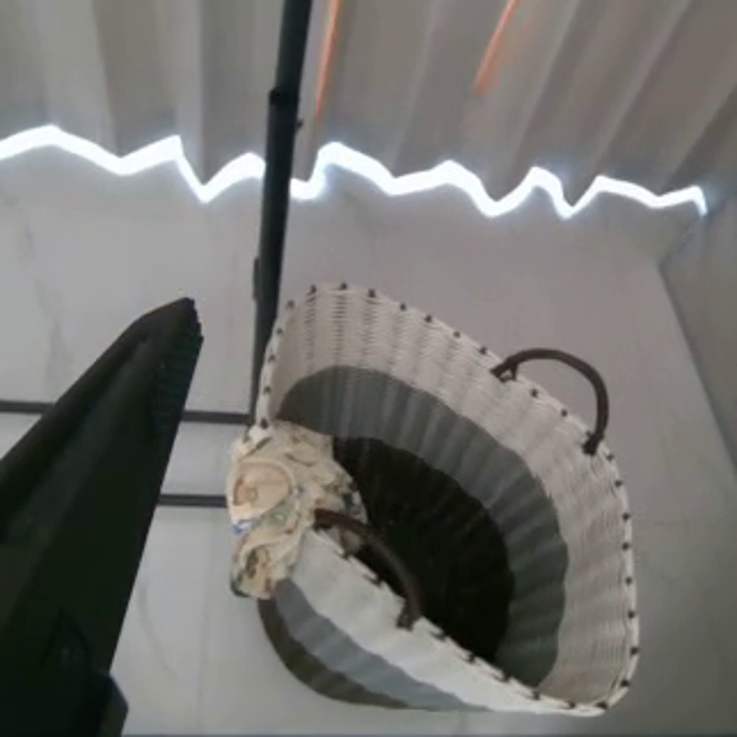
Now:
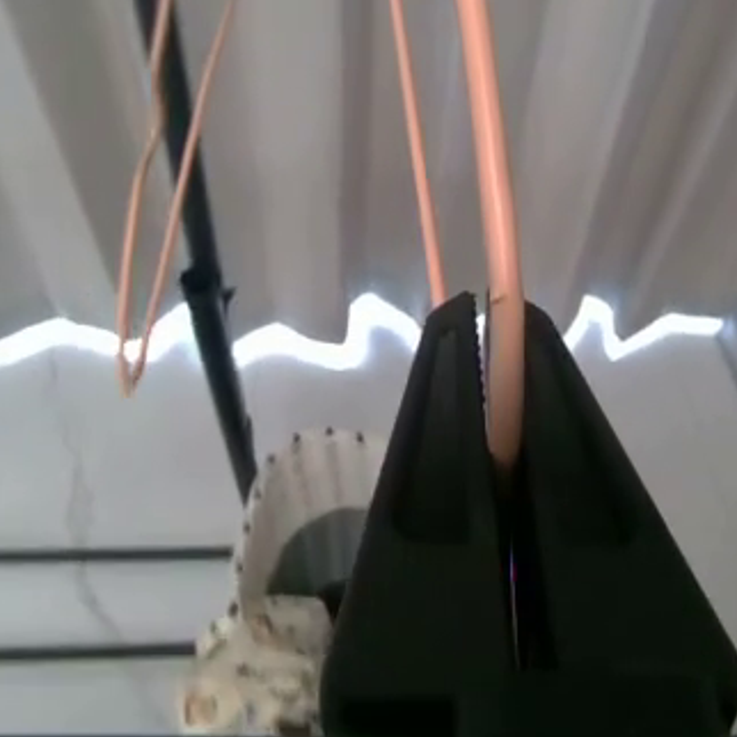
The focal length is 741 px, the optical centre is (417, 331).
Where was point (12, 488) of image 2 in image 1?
out of view
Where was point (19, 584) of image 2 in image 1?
out of view
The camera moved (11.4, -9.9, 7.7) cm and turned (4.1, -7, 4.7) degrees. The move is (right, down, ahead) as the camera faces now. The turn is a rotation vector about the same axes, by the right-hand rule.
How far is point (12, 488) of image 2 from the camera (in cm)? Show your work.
Match in image 1: out of view, so can't triangulate
Depth ≈ 118.7 cm
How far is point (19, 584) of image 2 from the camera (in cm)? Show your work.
Match in image 1: out of view, so can't triangulate
Depth ≈ 110.0 cm
